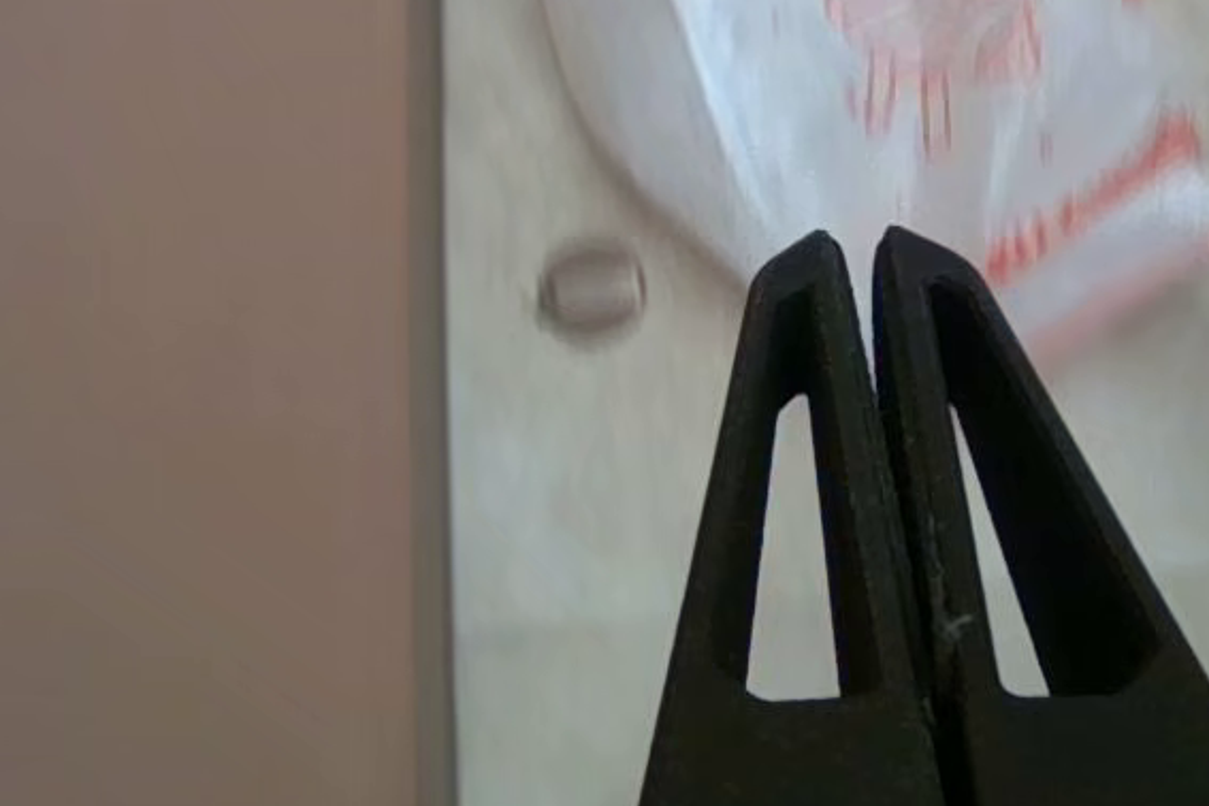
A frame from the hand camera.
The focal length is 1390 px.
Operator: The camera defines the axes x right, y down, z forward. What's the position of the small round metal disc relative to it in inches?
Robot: (-3.3, -1.1, 30.1)
